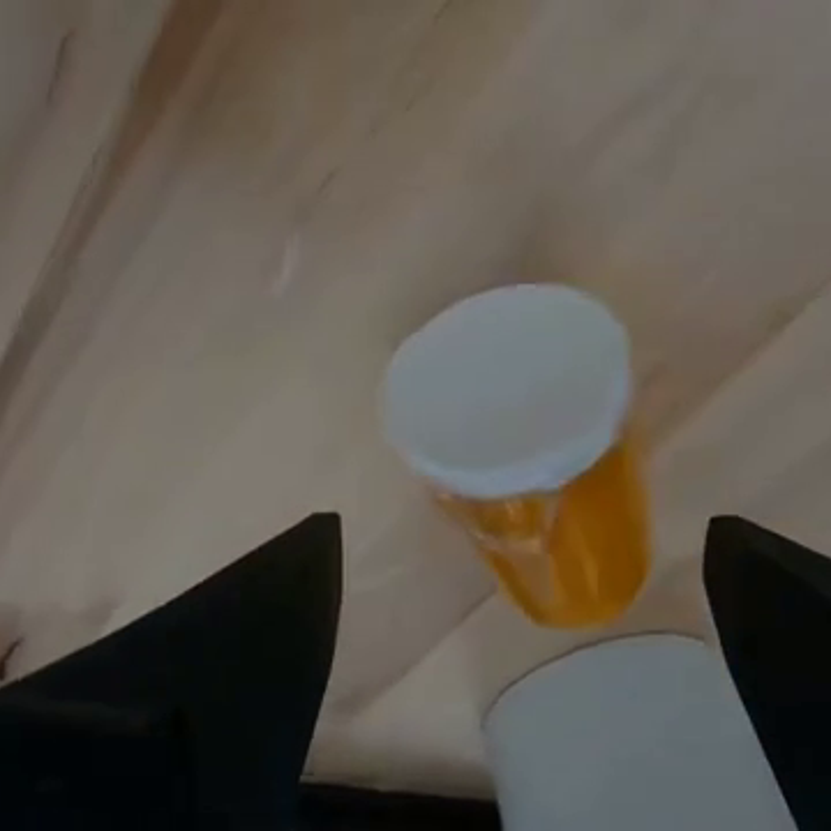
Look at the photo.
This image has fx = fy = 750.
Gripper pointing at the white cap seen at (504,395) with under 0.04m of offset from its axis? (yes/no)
Yes
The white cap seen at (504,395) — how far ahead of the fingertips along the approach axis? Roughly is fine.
The approach-axis offset between the TCP and the white cap seen at (504,395) is 2cm.
